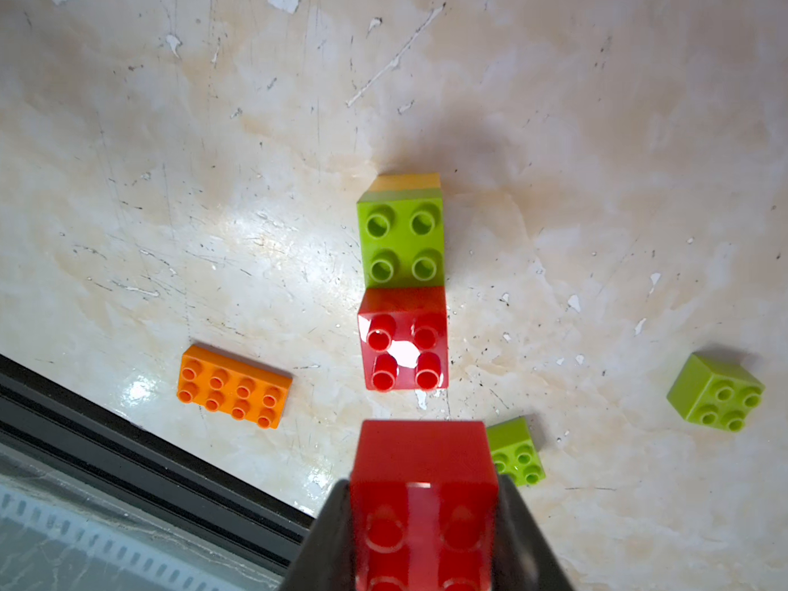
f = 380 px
If the fingers spread to 50 mm, is the orange brick located at [222, 383] narrow enough for them? -> yes
Does the orange brick located at [222, 383] have to move left or right to be centred horizontally in the picture? -> right
Compared with the small lime green square brick located at [713, 395], is the top lime green square brick located at [399, 208] further right or left in the photo? -> left
With respect to the camera, is the orange brick located at [222, 383] moved farther or closer when it's brought to the top lime green square brick located at [399, 208]? -> closer
